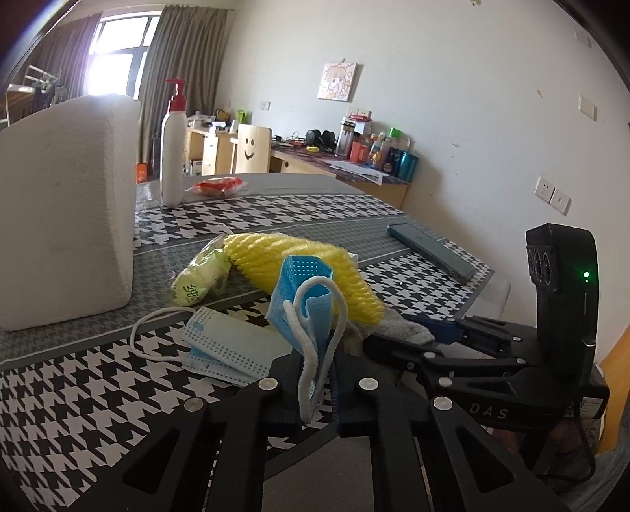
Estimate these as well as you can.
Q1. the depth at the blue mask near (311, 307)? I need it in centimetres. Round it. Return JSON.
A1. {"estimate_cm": 9}

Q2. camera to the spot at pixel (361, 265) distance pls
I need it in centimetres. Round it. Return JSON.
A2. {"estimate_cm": 29}

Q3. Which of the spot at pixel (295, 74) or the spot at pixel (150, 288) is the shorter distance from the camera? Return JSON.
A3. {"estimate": "spot at pixel (150, 288)"}

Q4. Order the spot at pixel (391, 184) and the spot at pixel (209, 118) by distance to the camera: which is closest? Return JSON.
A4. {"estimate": "spot at pixel (391, 184)"}

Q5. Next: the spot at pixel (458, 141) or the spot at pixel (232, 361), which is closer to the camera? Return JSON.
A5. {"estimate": "spot at pixel (232, 361)"}

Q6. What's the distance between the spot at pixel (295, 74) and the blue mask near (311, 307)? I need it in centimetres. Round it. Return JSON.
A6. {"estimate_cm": 216}

